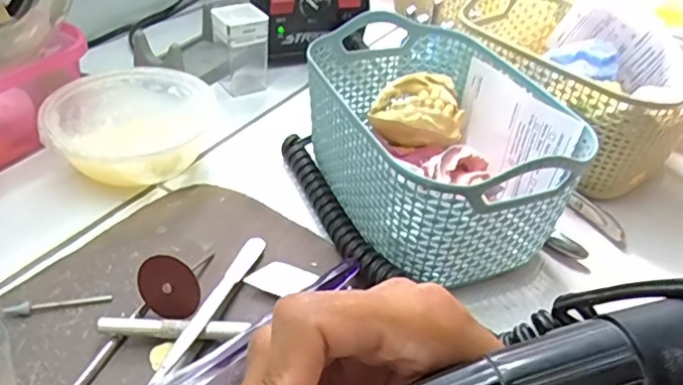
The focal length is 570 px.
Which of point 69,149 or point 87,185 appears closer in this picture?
point 69,149

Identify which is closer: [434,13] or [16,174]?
[16,174]

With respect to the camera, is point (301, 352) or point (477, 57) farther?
point (477, 57)

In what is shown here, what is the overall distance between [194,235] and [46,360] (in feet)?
0.328

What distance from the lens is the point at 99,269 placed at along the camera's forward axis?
30.4cm

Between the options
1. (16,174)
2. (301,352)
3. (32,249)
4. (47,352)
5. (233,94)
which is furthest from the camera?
(233,94)

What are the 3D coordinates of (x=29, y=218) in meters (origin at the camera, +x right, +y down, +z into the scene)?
(-0.181, 0.015, 0.332)

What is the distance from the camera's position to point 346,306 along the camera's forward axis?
16.5 centimetres

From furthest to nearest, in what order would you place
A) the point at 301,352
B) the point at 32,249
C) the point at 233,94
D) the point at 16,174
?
the point at 233,94 > the point at 16,174 > the point at 32,249 > the point at 301,352

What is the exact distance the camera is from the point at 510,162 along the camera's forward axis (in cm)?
35.6

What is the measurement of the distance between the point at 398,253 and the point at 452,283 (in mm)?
37

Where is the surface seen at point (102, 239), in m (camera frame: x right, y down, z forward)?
(-0.134, 0.026, 0.322)

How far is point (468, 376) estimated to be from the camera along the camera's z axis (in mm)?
160

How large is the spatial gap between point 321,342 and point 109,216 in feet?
0.740

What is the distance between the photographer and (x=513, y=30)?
1.562ft

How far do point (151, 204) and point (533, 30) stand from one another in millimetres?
339

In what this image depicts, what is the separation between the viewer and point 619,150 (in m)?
0.360

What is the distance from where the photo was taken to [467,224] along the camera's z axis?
27.4 cm

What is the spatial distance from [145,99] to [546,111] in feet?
0.806

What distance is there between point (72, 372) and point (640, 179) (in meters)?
0.357

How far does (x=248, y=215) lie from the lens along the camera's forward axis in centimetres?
34.3

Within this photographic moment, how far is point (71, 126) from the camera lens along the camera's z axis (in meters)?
0.340

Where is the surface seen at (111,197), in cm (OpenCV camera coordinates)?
(-14.1, 0.3, 35.2)
